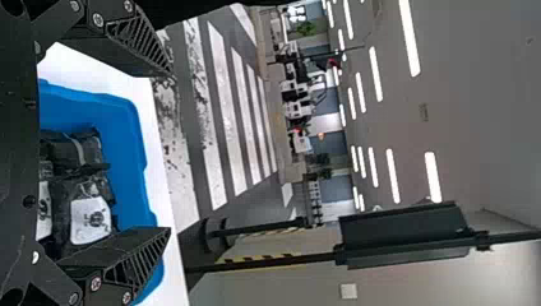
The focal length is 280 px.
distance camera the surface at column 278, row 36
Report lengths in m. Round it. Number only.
8.0
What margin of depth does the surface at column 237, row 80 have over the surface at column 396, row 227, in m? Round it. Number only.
2.8
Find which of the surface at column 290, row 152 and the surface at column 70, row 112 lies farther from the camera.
surface at column 290, row 152
